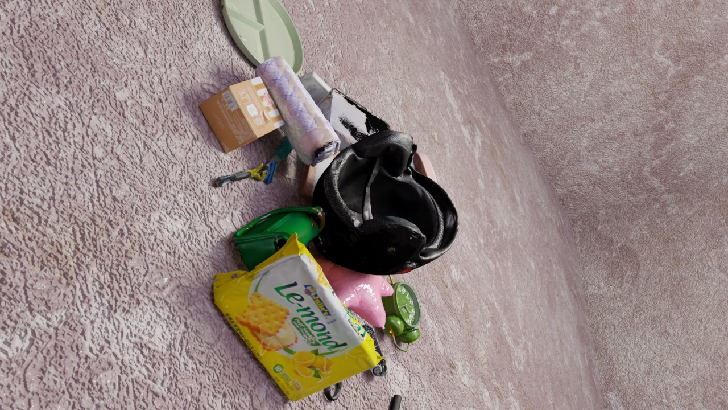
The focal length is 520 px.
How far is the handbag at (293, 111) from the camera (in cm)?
96.4
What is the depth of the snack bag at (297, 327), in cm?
78.0
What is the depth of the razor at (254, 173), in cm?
88.7
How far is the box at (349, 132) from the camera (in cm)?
110.7
